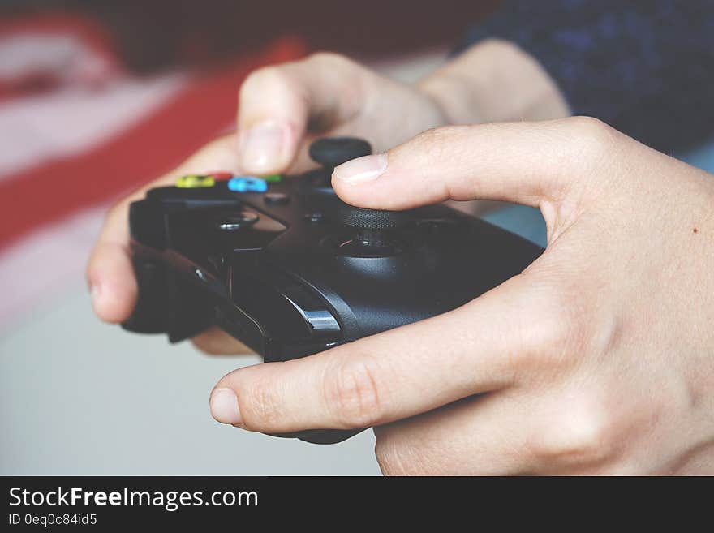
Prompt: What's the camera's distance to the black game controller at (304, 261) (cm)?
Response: 31.4

